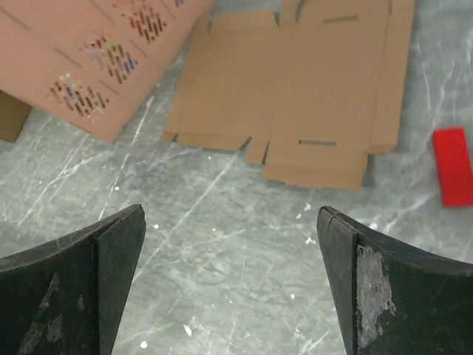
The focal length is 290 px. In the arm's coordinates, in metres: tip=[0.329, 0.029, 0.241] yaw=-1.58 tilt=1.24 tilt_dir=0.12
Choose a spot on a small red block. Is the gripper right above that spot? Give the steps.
Small red block: at (451, 148)
Spot straight below the gripper: (307, 248)
Gap right in the picture ≈ 0.165 m
Gap up in the picture ≈ 0.099 m
Picture right, in the arm's axes = (cos(yaw), sin(yaw)) = (cos(-1.58), sin(-1.58)) = (-0.009, -1.000)
Picture up, in the arm's axes = (-sin(yaw), cos(yaw)) = (1.000, -0.009)
Move = gap right × picture right + gap up × picture up = 0.165 × (-0.009, -1.000) + 0.099 × (1.000, -0.009) = (0.098, -0.166) m
Target = tip + move = (0.329, 0.029) + (0.098, -0.166) = (0.427, -0.137) m
Length of the move = √(0.098² + (-0.166)²) = 0.193 m
Lined up (within 0.02 m)? 0.193 ≥ 0.02, so no
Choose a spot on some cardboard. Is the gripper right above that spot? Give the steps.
Cardboard: at (306, 89)
Spot straight below the gripper: (307, 248)
Gap right in the picture ≈ 0.016 m
Gap up in the picture ≈ 0.221 m
Picture right, in the arm's axes = (cos(yaw), sin(yaw)) = (cos(-1.58), sin(-1.58)) = (-0.009, -1.000)
Picture up, in the arm's axes = (-sin(yaw), cos(yaw)) = (1.000, -0.009)
Move = gap right × picture right + gap up × picture up = 0.016 × (-0.009, -1.000) + 0.221 × (1.000, -0.009) = (0.221, -0.018) m
Target = tip + move = (0.329, 0.029) + (0.221, -0.018) = (0.550, 0.011) m
Length of the move = √(0.221² + (-0.018)²) = 0.222 m
Lined up (within 0.02 m)? 0.222 ≥ 0.02, so no
